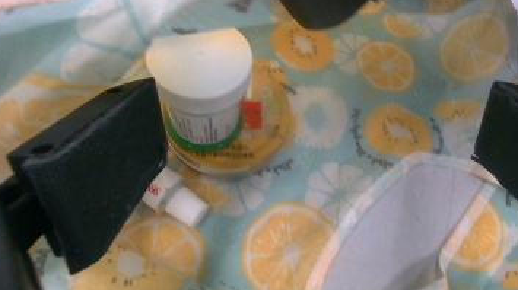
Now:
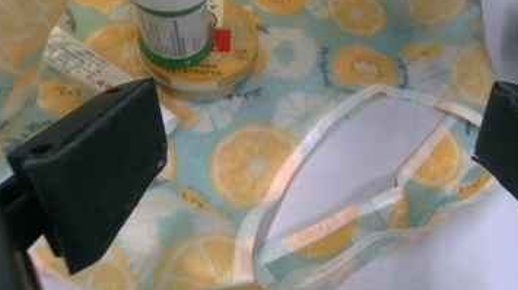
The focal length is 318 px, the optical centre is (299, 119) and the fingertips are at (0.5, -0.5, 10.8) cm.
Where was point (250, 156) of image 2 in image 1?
[284, 243]
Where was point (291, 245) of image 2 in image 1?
out of view
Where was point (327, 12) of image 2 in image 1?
[356, 66]
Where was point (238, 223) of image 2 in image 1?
out of view
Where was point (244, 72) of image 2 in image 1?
[276, 149]
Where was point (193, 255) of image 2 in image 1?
out of view
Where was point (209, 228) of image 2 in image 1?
out of view
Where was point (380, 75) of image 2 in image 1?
[415, 141]
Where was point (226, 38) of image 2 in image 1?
[257, 112]
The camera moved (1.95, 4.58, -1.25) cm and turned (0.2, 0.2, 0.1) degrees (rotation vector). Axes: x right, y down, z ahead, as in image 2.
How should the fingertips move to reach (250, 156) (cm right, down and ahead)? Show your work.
In image 1: (284, 243)
Lens distortion: small
Corrected for the turn = (284, 243) rotated by (-0.2, -0.2, -0.1) degrees = (283, 244)
Disparity in y = 244 - 156 = 88 px
Pixels from centre = 244 - 119 = 125 px
Depth = (focal length * move down - pixels from centre * move ahead) / disparity = (318 * 4.58 - 125 * (-1.25)) / 88 = (1456.44 - (-156.25)) / 88 = 1612.69 / 88 = 18.3 cm
Right of the camera = (x - centre x) * depth / focal length = (250 - 299) * 18.3 / 318 = -2.8 cm
Down from the camera = (y - centre y) * depth / focal length = (156 - 119) * 18.3 / 318 = 2.1 cm
From the fingertips = (right, down, depth) - fingertips = (-2.8, 2.1, 18.3) - (0.5, -0.5, 10.8) = (-3.3, 2.6, 7.5) cm
Between the fingers? no
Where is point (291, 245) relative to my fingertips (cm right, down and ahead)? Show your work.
In image 1: out of view, so can't triangulate
Estimated depth ≈ 16.4 cm
Right of the camera = (x - centre x) * depth / focal length = (291 - 299) * 16.4 / 318 = -0.4 cm
Down from the camera = (y - centre y) * depth / focal length = (245 - 119) * 16.4 / 318 = 6.5 cm
From the fingertips = (right, down, depth) - fingertips = (-0.4, 6.5, 16.4) - (0.5, -0.5, 10.8) = (-0.9, 7.0, 5.6) cm
Between the fingers? no
